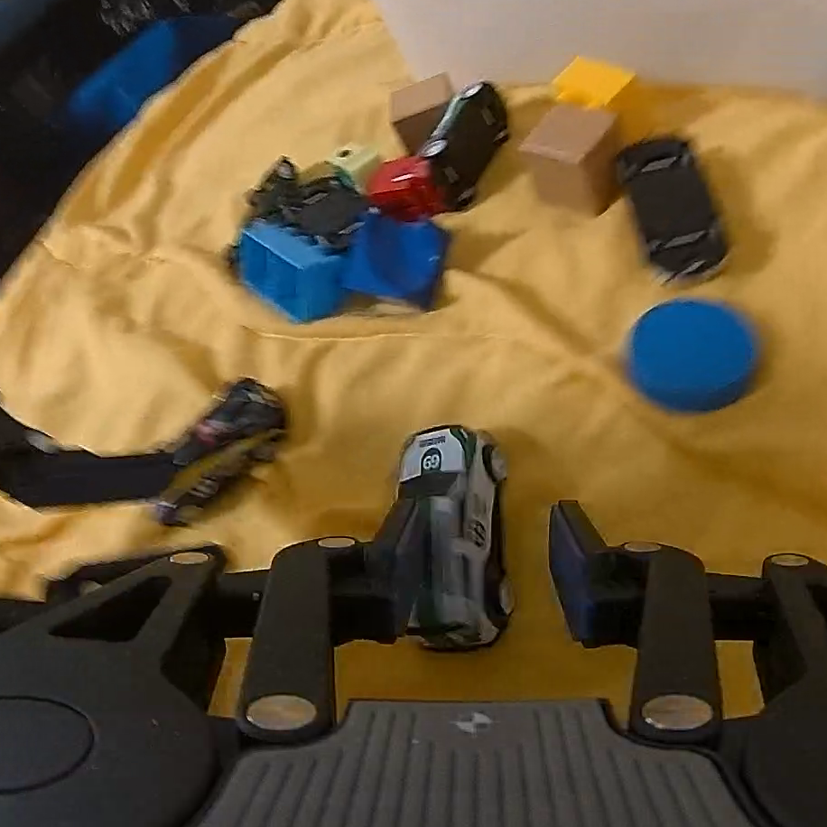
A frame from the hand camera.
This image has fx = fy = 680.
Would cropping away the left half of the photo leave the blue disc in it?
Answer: yes
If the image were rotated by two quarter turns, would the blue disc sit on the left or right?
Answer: left
